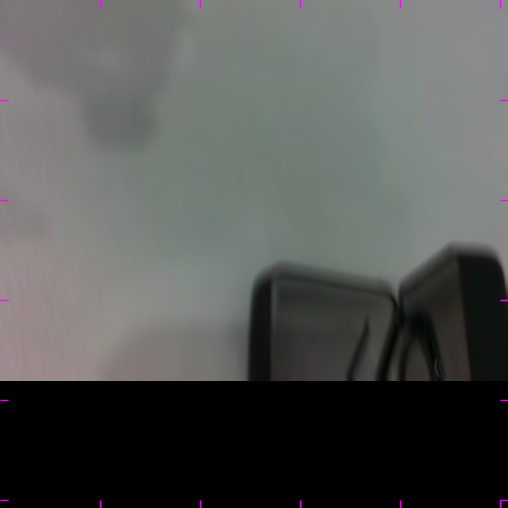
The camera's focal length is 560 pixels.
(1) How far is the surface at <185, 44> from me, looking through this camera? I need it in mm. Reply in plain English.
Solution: I'd estimate 272 mm.
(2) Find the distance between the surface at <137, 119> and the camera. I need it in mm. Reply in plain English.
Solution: 245 mm.
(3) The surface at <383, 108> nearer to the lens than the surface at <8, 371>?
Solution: no
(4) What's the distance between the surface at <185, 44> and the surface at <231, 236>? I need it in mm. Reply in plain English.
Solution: Somewhere around 97 mm.
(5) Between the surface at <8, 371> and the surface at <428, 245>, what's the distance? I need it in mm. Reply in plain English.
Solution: About 223 mm.
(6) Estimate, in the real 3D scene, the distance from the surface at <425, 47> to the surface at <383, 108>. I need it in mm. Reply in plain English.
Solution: Close to 75 mm.
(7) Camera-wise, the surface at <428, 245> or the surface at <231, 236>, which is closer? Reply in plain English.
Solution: The surface at <231, 236> is closer.
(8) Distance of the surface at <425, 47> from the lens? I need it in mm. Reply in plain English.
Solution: Looks like 376 mm.
